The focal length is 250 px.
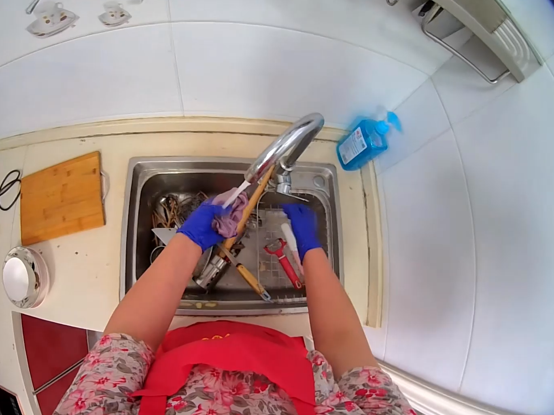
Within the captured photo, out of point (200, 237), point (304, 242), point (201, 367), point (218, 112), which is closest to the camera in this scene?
point (201, 367)

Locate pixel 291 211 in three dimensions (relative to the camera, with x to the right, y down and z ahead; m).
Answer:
(0.033, 0.008, 0.567)

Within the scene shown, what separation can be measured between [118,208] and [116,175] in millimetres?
95

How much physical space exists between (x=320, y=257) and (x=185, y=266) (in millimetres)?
256

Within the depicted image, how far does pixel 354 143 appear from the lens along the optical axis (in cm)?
67.2

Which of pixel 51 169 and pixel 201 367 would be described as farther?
pixel 51 169

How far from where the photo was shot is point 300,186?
73.9cm

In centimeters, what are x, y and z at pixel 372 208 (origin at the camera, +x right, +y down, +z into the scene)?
(29.8, 0.0, 73.1)

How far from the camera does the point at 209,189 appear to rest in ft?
2.669

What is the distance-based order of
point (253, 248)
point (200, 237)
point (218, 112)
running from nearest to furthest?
point (200, 237) < point (218, 112) < point (253, 248)

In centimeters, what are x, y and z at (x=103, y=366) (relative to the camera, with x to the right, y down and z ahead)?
(-18.8, 18.2, 18.7)

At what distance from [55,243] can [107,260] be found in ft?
0.631

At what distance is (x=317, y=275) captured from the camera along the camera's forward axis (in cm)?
45.5

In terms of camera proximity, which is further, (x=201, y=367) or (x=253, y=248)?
(x=253, y=248)

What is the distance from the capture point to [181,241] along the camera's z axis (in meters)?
0.400

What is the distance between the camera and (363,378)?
9.88 inches

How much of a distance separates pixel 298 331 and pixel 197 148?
56.9cm

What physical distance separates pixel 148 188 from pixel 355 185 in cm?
64.5

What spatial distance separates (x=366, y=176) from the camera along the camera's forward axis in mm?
774

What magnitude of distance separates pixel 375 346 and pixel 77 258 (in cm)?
89.4

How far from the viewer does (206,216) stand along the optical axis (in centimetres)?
43.7

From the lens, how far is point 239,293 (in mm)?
746

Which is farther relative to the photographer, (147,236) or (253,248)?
(253,248)
